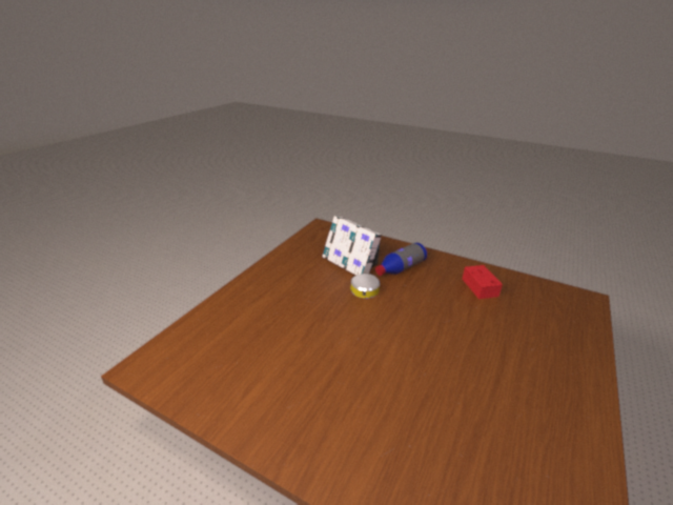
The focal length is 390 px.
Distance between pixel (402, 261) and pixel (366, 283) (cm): 15
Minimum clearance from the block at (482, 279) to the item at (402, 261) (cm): 13
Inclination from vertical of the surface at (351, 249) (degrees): 22
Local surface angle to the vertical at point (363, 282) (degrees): 89
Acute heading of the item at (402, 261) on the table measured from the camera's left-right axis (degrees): 39
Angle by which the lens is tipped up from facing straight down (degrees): 59
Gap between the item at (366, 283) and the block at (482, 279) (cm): 28
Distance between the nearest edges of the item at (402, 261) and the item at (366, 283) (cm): 3
